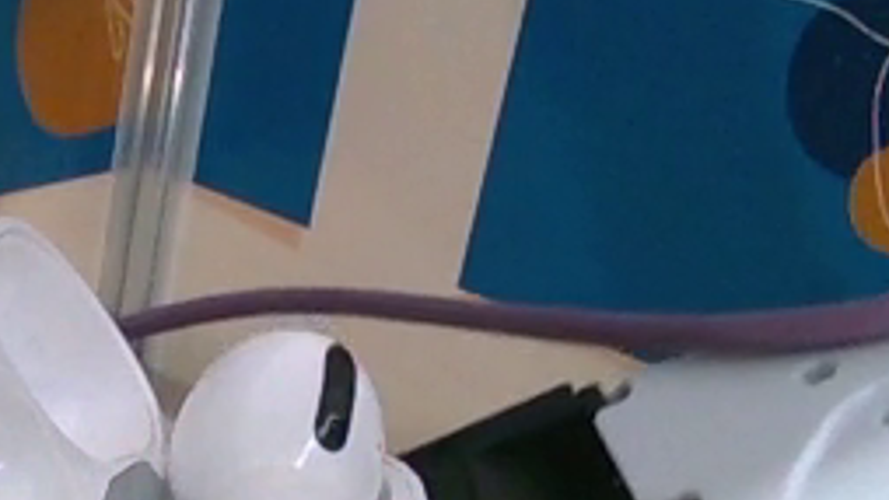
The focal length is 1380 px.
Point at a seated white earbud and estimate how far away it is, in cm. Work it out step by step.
Position in the image: (274, 445)
Edges: (169, 456), (379, 456)
Apparent size = 379 - 169 = 210 px
Real size ≈ 1.3 cm
Depth = focal length × real size / apparent size = 1380 × 1.3 / 210 = 8.5 cm
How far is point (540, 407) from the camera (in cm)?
26.0
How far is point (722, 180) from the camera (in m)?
0.73
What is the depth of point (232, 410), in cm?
8.4
